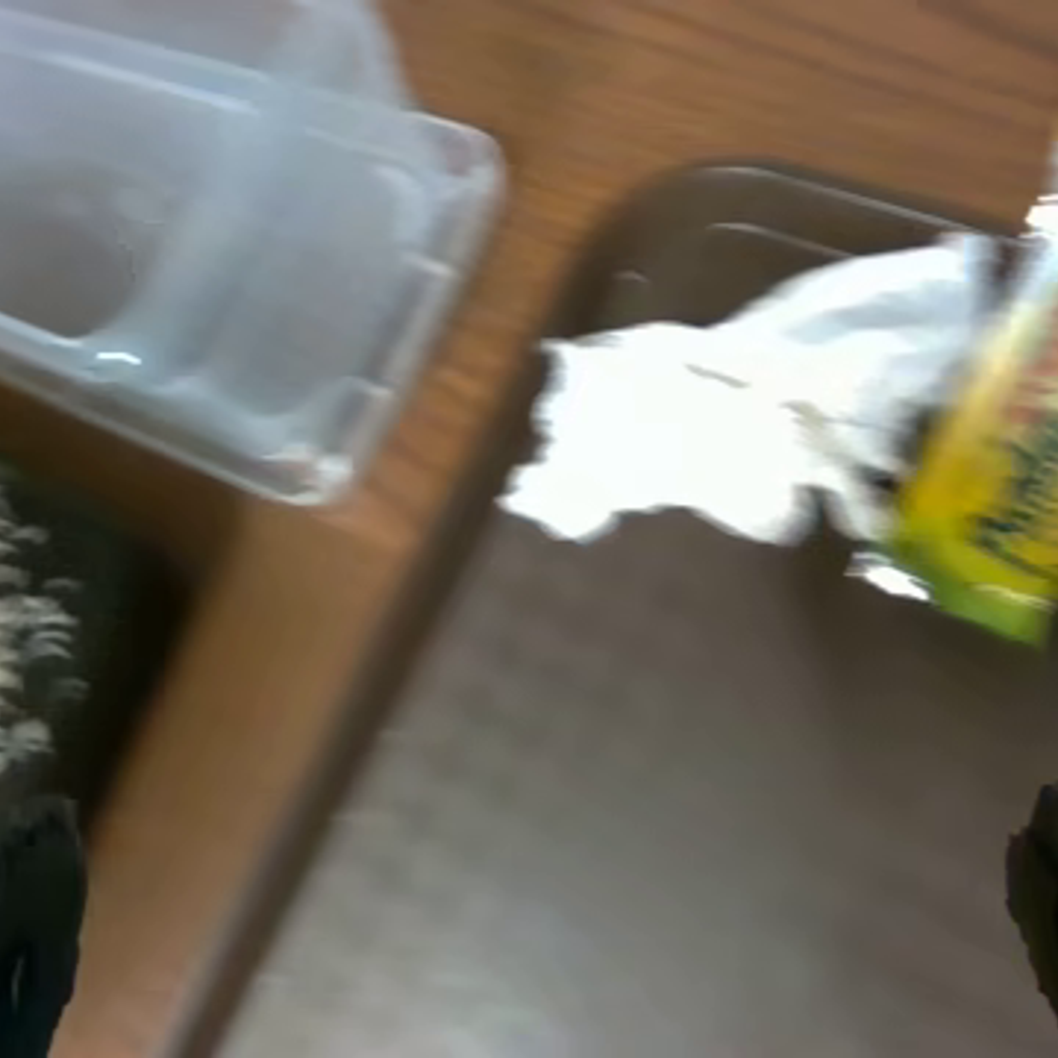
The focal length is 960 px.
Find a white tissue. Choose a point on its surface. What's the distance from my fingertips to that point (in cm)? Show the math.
Where the fingertips would meet: pixel (529, 874), depth ~ 9.5 cm
White tissue: pixel (733, 415), depth ~ 25.2 cm
Ahead = object depth - fingertip depth = 25.2 - 9.5 = 15.7 cm
Right of the fingertips ~ 5.3 cm
Down from the fingertips ~ -6.4 cm
Straight-line distance = sqrt(ahead**2 + right**2 + down**2) = sqrt(15.7**2 + 5.3**2 + (-6.4)**2) = 17.8 cm
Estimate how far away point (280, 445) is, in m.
0.306
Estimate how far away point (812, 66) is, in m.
0.306
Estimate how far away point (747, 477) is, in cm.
24.7
